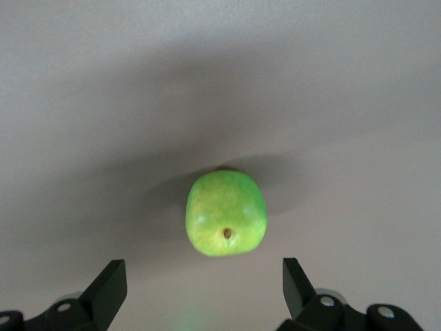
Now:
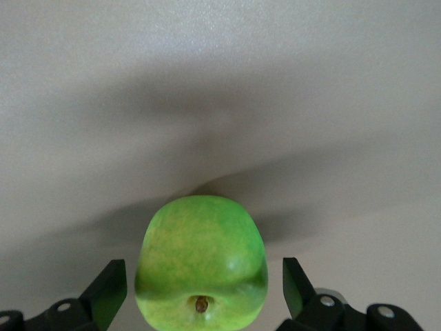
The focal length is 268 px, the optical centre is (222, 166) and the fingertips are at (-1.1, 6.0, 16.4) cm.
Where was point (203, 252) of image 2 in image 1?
[230, 202]
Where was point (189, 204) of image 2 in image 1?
[218, 175]
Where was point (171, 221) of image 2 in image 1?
[209, 185]
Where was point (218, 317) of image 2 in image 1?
[237, 242]
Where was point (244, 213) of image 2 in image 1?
[252, 181]
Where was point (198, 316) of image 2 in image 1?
[225, 242]
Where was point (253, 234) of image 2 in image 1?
[258, 193]
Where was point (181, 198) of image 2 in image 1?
[212, 171]
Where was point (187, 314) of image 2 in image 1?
[219, 240]
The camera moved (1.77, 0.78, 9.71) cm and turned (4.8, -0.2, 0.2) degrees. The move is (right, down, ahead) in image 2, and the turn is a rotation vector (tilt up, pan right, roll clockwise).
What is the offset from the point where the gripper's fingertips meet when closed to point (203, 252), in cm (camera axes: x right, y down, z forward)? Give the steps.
Match in image 1: (230, 202)
Lens distortion: small
With the camera's turn undone = (230, 202) rotated by (-4.8, 0.2, -0.2) degrees = (231, 225)
Shift in x = 231 - 203 = 28 px
Pixels from centre = 231 - 222 = 9 px
Depth = (focal length · move right - pixels from centre · move ahead) / shift = (268 · 1.77 - 9 · 9.71) / 28 = (474.36 - 87.39) / 28 = 386.97 / 28 = 13.8 cm
Right of the camera = (x - centre x) · depth / focal length = (203 - 222) · 13.8 / 268 = -1.0 cm
Down from the camera = (y - centre y) · depth / focal length = (252 - 166) · 13.8 / 268 = 4.4 cm
From the fingertips = (right, down, depth) - fingertips = (-1.0, 4.4, 13.8) - (-1.1, 6.0, 16.4) = (0.1, -1.6, -2.6) cm
Between the fingers? no
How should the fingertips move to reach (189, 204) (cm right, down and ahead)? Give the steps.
Match in image 1: (218, 175)
Lens distortion: small
With the camera's turn undone = (218, 175) rotated by (-4.8, 0.2, -0.2) degrees = (219, 198)
Shift in x = 219 - 189 = 30 px
Pixels from centre = 219 - 222 = -3 px
Depth = (focal length · move right - pixels from centre · move ahead) / shift = (268 · 1.77 - (-3) · 9.71) / 30 = (474.36 - (-29.13)) / 30 = 503.49 / 30 = 16.8 cm
Right of the camera = (x - centre x) · depth / focal length = (189 - 222) · 16.8 / 268 = -2.1 cm
Down from the camera = (y - centre y) · depth / focal length = (204 - 166) · 16.8 / 268 = 2.4 cm
From the fingertips = (right, down, depth) - fingertips = (-2.1, 2.4, 16.8) - (-1.1, 6.0, 16.4) = (-1.0, -3.6, 0.4) cm
Between the fingers? no
